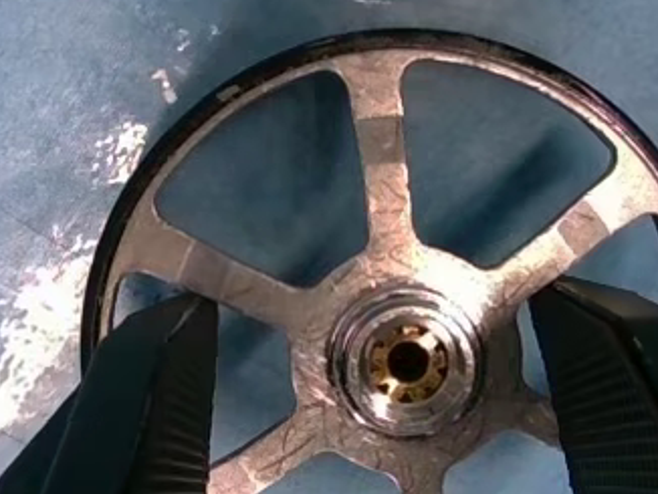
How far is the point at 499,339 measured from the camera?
0.101 m

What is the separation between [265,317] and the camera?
10.3 centimetres

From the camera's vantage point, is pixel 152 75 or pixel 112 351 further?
pixel 152 75

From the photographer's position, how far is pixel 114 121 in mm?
107

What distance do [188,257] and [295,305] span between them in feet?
0.054

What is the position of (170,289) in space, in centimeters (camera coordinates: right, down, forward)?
(-2.3, 0.6, 11.5)

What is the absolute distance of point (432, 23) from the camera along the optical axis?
106 millimetres

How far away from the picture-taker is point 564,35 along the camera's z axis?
0.109 meters

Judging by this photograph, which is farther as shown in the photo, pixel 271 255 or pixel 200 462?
pixel 271 255

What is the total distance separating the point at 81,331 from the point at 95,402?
4.2 cm

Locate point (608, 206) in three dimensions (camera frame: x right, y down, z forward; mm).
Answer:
(36, -5, 105)

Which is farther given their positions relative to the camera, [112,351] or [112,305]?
[112,305]

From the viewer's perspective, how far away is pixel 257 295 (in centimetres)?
10.3

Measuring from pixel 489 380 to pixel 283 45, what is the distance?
0.051 m

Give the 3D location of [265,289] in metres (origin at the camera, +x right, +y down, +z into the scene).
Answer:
(-0.008, 0.005, 0.103)

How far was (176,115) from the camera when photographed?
10.7 centimetres

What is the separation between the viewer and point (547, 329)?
103 millimetres

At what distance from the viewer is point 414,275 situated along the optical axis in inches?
3.96

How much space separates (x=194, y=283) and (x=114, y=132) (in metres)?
0.024

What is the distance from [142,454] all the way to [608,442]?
1.84 inches

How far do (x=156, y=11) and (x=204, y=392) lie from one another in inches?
1.96
